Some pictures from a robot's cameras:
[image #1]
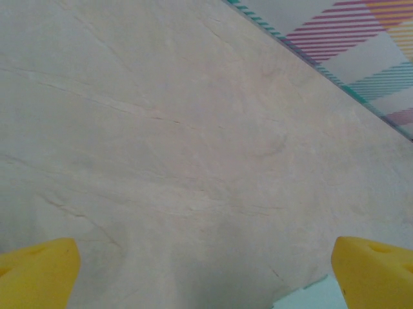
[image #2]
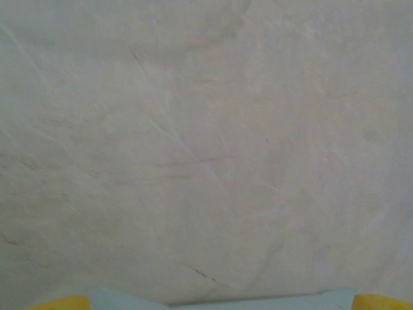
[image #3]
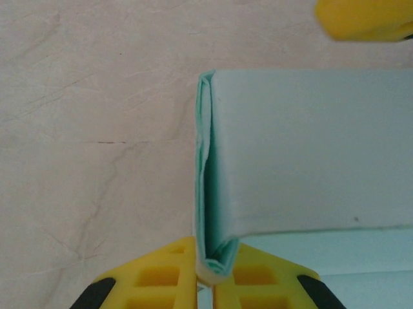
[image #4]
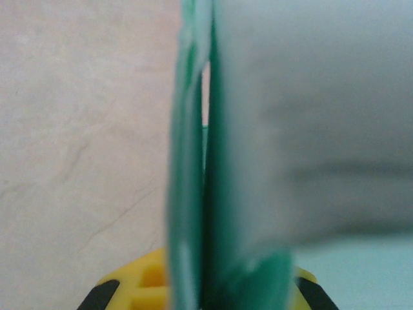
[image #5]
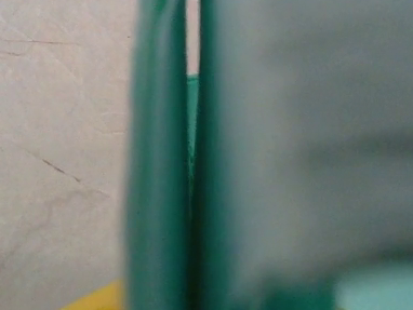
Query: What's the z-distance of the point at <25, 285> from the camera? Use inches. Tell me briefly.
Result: It's roughly 6.2 in from the lens.
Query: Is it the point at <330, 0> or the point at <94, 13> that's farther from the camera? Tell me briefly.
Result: I think the point at <94, 13>.
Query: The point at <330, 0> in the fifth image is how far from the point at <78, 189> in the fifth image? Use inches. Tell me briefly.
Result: approx 4.9 in
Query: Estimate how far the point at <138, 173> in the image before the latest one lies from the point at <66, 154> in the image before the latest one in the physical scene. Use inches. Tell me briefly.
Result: 2.2 in or so.
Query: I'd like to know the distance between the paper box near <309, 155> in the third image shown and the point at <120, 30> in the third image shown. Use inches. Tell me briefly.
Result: Estimated: 8.5 in.
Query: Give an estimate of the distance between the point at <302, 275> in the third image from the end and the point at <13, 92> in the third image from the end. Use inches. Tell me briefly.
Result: Looks like 8.1 in.
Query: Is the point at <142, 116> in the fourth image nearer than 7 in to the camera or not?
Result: no
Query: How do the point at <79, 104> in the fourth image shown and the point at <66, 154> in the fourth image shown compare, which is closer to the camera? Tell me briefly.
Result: The point at <66, 154> in the fourth image shown, by the look of it.
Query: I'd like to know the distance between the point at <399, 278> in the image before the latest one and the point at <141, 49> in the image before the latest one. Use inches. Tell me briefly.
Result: approx 12.5 in
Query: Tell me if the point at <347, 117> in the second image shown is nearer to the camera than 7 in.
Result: no
